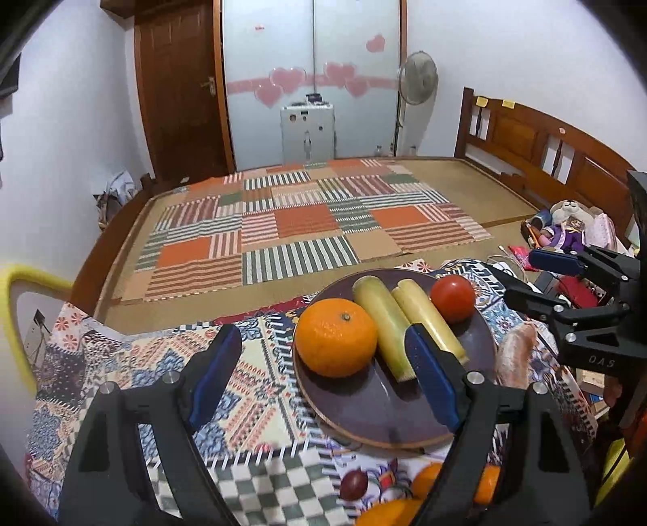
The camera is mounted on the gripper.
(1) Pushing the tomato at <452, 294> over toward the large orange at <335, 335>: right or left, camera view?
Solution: left
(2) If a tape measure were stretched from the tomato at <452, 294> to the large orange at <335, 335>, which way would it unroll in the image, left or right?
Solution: left
